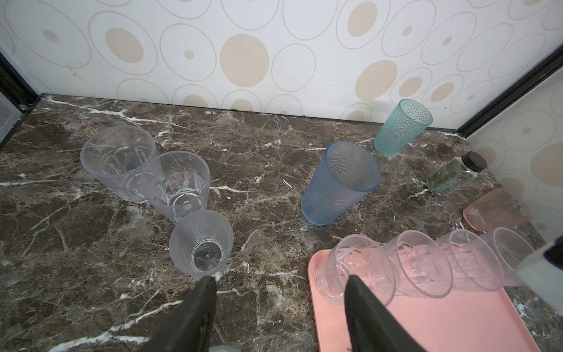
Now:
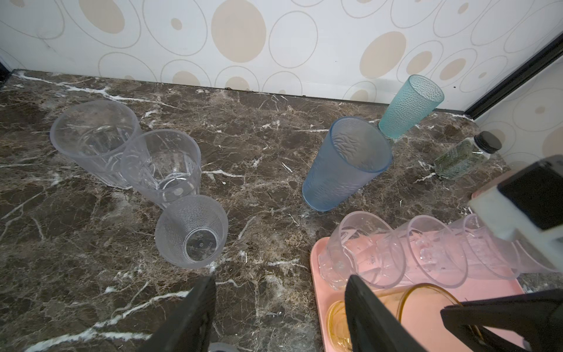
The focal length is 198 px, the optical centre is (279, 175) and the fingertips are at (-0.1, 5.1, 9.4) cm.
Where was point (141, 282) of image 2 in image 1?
[152, 290]
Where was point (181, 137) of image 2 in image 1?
[192, 158]
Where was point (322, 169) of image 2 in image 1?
[318, 187]
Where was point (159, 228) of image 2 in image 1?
[172, 240]
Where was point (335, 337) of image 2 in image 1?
[331, 345]
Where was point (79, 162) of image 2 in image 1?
[100, 178]
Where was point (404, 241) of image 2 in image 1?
[394, 255]
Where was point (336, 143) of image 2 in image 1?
[332, 163]
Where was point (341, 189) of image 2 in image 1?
[336, 205]
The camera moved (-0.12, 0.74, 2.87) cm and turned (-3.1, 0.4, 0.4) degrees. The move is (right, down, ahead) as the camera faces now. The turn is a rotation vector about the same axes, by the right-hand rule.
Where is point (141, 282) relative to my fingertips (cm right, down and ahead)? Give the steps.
Same point in image 1: (152, 290)
Lens distortion: small
With the camera's turn undone = (152, 290) rotated by (3.1, -0.4, -0.4) degrees = (155, 277)
Parallax in x = 155 - 141 = 14 px
Pixels from centre = 155 - 279 = -124 px
Depth = (focal length * move right - pixels from centre * move ahead) / parallax = (198 * (-0.12) - (-124) * 2.87) / 14 = (-23.76 - (-355.88)) / 14 = 332.12 / 14 = 23.7 cm
Right of the camera ≈ -16.6 cm
Down from the camera ≈ 12.0 cm
Offset = (right, down, depth) - fingertips = (-16.6, 12.0, 23.7) - (-0.1, 5.1, 9.4) = (-16.5, 6.9, 14.3) cm
Would closing now pinch that exact spot? no
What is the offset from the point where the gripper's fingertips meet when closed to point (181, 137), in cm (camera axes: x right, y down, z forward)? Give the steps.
Same point in image 1: (192, 158)
Lens distortion: small, but non-square pixels can throw off triangulation
Depth by eye ≈ 25.9 cm
Right of the camera ≈ -12.9 cm
Down from the camera ≈ -4.7 cm
Offset = (right, down, depth) - fingertips = (-12.9, -4.7, 25.9) - (-0.1, 5.1, 9.4) = (-12.8, -9.8, 16.5) cm
Would closing now pinch that exact spot? no
